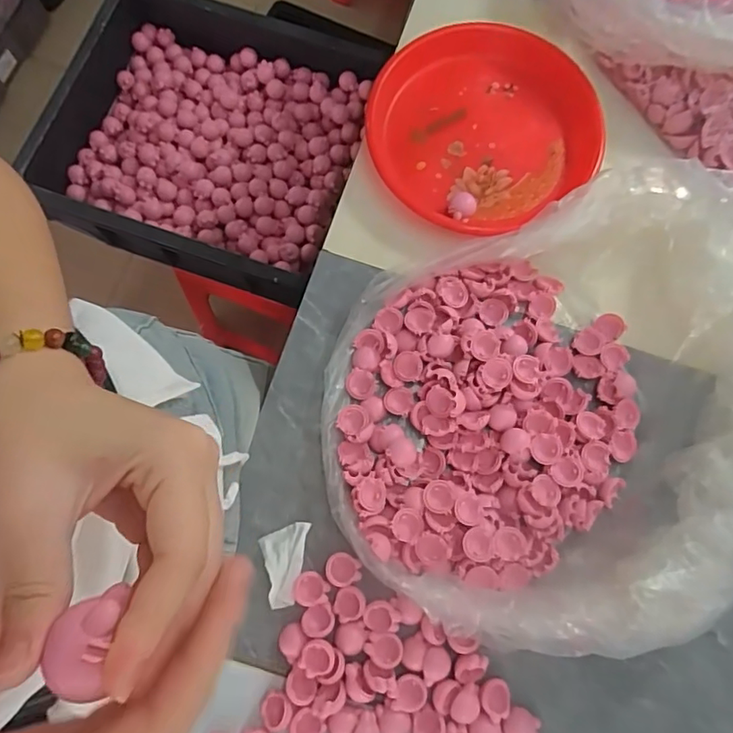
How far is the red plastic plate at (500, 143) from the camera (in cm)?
61.1
